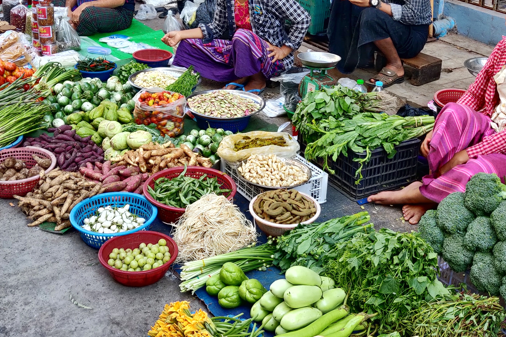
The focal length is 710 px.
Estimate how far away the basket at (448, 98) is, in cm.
325.8
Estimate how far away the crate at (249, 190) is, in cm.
294.1
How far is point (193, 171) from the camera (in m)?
2.641
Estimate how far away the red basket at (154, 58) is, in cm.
422.8
